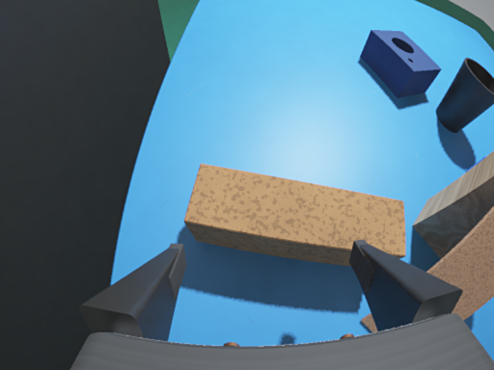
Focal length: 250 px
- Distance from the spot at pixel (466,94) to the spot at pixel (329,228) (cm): 27.7
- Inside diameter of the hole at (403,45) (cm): 3.8
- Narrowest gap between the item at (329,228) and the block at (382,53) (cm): 20.1
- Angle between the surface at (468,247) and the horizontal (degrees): 48
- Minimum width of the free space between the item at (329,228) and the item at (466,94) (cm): 21.1
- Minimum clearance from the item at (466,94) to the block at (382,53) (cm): 2.5
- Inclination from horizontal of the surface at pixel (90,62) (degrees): 90
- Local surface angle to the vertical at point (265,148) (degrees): 90
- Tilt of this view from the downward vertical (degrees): 26
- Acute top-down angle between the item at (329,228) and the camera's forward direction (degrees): 84
